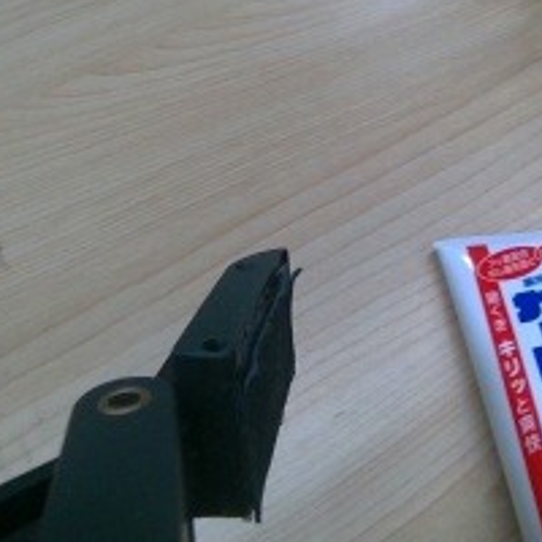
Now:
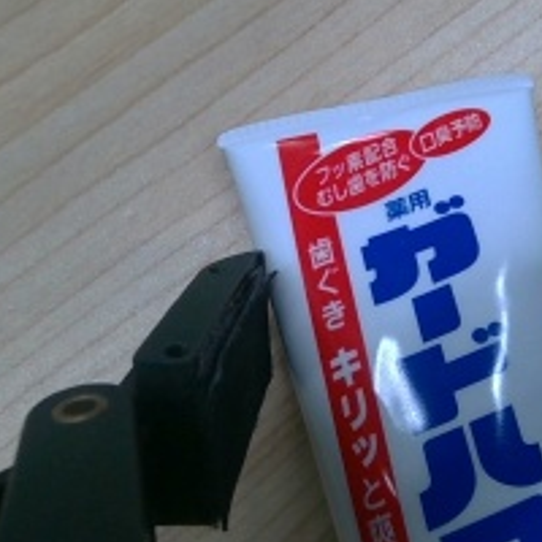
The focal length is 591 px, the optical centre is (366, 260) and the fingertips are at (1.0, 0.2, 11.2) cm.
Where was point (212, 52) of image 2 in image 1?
[426, 204]
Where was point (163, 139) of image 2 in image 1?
[396, 244]
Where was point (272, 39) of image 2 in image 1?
[456, 201]
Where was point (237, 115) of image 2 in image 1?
[438, 235]
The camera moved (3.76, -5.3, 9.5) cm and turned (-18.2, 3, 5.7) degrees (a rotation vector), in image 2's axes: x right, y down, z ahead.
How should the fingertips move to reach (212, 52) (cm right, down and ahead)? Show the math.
Match in image 1: (426, 204)
Lens distortion: small
With the camera's turn undone = (426, 204) rotated by (18.2, -3, -5.7) degrees = (382, -2)
Disparity in x = 382 - 212 = 170 px
Pixels from centre = 382 - 366 = 16 px
Depth = (focal length · move right - pixels from centre · move ahead) / disparity = (591 · 3.76 - 16 · 9.5) / 170 = (2222.16 - 152) / 170 = 2070.16 / 170 = 12.2 cm
Right of the camera = (x - centre x) · depth / focal length = (212 - 366) · 12.2 / 591 = -3.2 cm
Down from the camera = (y - centre y) · depth / focal length = (52 - 260) · 12.2 / 591 = -4.3 cm
Offset = (right, down, depth) - fingertips = (-3.2, -4.3, 12.2) - (1.0, 0.2, 11.2) = (-4.2, -4.5, 1.0) cm
Between the fingers? no
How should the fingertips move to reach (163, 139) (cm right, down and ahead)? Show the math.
Match in image 1: (396, 244)
Lens distortion: small
With the camera's turn undone = (396, 244) rotated by (18.2, -3, -5.7) degrees = (354, 47)
Disparity in x = 354 - 163 = 191 px
Pixels from centre = 354 - 366 = -12 px
Depth = (focal length · move right - pixels from centre · move ahead) / disparity = (591 · 3.76 - (-12) · 9.5) / 191 = (2222.16 - (-114)) / 191 = 2336.16 / 191 = 12.2 cm
Right of the camera = (x - centre x) · depth / focal length = (163 - 366) · 12.2 / 591 = -4.2 cm
Down from the camera = (y - centre y) · depth / focal length = (139 - 260) · 12.2 / 591 = -2.5 cm
Offset = (right, down, depth) - fingertips = (-4.2, -2.5, 12.2) - (1.0, 0.2, 11.2) = (-5.2, -2.7, 1.0) cm
Between the fingers? no
